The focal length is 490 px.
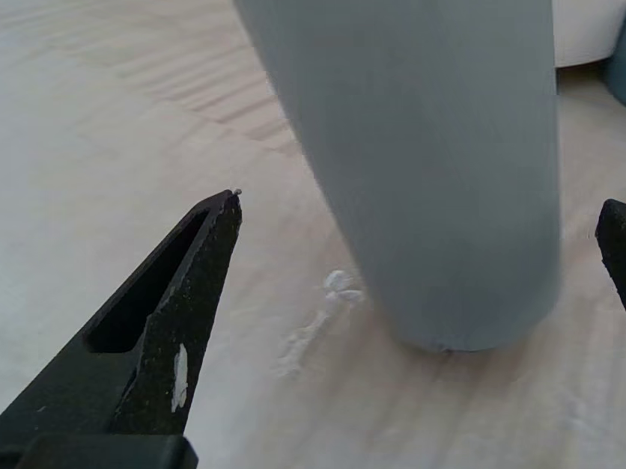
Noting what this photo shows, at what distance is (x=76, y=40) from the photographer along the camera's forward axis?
15.01 inches

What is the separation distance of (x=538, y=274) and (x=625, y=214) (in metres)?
0.030

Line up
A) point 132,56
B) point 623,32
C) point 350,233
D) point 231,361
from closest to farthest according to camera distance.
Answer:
point 350,233 < point 231,361 < point 623,32 < point 132,56

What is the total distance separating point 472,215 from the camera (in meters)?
0.115

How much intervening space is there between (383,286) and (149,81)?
0.251m

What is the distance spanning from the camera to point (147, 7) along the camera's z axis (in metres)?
0.419

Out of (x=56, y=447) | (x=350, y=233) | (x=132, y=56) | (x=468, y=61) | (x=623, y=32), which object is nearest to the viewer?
(x=56, y=447)

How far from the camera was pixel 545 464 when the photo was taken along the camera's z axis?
0.137 metres

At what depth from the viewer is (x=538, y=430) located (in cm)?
14.4

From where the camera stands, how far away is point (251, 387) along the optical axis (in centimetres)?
16.6

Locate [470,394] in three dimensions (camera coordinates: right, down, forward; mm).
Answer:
(52, 52, 156)

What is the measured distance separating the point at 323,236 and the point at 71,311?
0.100 meters

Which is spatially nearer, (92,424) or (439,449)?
(92,424)

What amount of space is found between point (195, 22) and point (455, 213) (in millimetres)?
343

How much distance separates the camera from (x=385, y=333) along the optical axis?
176mm

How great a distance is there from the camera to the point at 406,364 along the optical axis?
16.6 cm

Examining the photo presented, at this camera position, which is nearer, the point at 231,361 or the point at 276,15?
the point at 276,15

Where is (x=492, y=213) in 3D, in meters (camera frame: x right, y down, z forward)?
(0.044, -0.005, 0.116)

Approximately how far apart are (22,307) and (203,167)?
0.100 metres

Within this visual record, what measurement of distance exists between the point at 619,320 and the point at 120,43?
0.366 meters

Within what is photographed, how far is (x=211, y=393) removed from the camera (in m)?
0.165

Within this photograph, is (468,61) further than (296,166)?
No

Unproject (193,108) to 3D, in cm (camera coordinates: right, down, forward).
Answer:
(-6.9, -7.5, 30.1)
